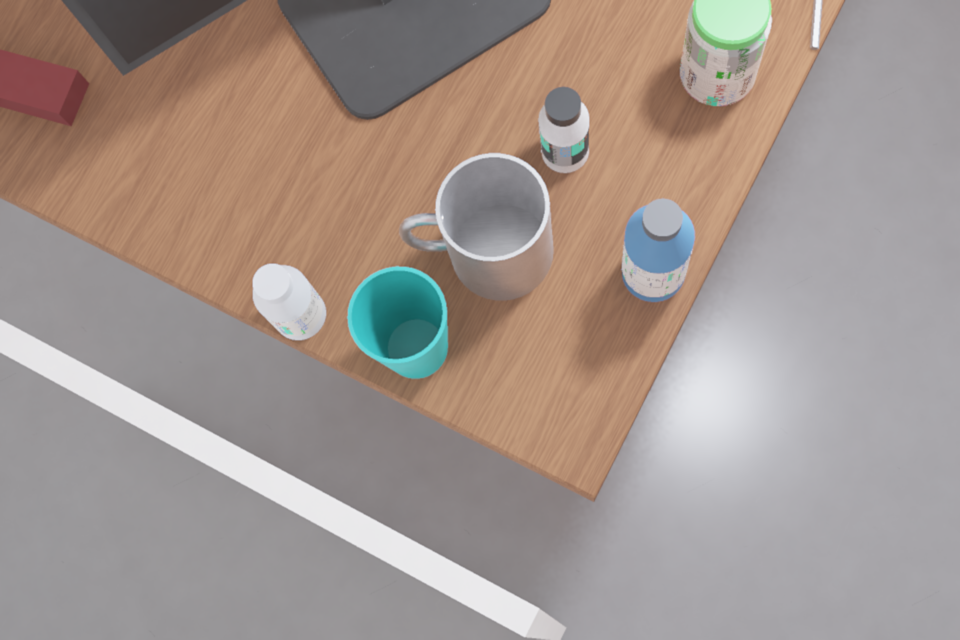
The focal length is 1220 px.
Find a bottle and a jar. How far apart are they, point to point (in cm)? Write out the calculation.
Bottle: pixel (288, 301), depth ≈ 98.5 cm
Jar: pixel (724, 48), depth ≈ 98.1 cm
Offset across the image ≈ 40.7 cm
Depth offset = 98.5 - 98.1 = 0.4 cm
Distance = √(offset across the image² + depth offset²) = √(40.7² + 0.4²) = 40.7 cm
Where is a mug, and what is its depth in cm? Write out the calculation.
Pixel: (491, 225)
Edges: (456, 273), (532, 168)
Apparent size = √((532 - 456)² + (273 - 168)²) = 130 px
Actual size ≈ 11.1 cm
Distance from the camera = focal length · actual size / apparent size = 1220 · 11.1 / 130 = 104.2 cm
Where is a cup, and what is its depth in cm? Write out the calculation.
Pixel: (400, 321)
Edges: (398, 267), (398, 373)
Apparent size = 373 - 267 = 106 px
Actual size ≈ 8.4 cm
Distance from the camera = focal length · actual size / apparent size = 1220 · 8.4 / 106 = 96.7 cm
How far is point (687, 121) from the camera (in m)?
1.084
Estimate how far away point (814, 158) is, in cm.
185.7
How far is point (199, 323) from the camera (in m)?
1.875
